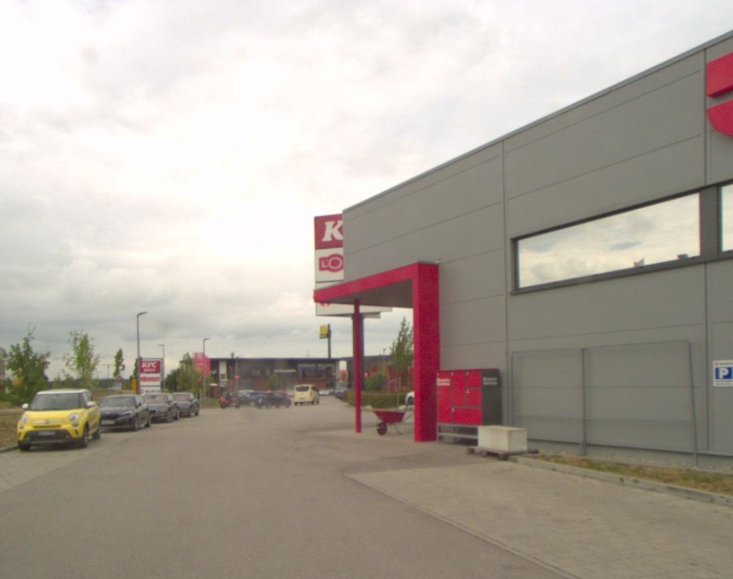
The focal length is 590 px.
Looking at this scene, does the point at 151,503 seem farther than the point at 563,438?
No

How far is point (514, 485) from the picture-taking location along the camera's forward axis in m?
8.74

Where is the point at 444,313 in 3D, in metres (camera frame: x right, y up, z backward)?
(1.80, -0.63, -14.55)

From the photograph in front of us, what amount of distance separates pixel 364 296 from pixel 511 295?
16.8 feet

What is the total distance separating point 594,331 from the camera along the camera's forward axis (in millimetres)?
11305

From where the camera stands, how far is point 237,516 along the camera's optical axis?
7081mm

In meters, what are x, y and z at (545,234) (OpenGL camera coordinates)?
(3.49, 1.01, -12.49)

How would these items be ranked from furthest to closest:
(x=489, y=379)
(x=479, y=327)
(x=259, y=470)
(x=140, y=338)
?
(x=140, y=338)
(x=479, y=327)
(x=489, y=379)
(x=259, y=470)

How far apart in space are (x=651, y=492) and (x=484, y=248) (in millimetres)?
7161

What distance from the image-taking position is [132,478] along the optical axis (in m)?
10.3

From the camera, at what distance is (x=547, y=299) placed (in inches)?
481

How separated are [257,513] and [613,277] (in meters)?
7.68

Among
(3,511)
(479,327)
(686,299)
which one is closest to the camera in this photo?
(3,511)

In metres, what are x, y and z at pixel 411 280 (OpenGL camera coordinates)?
(1.00, 0.15, -14.64)

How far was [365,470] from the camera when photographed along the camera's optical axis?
34.8 feet

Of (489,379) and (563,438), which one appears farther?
(489,379)

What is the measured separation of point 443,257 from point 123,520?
9887mm

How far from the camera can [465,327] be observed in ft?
45.7

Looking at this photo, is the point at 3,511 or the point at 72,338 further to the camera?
the point at 72,338

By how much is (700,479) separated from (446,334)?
6.74 meters

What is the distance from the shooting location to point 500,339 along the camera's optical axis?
1306cm

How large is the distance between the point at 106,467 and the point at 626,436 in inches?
407

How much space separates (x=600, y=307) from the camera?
11283mm
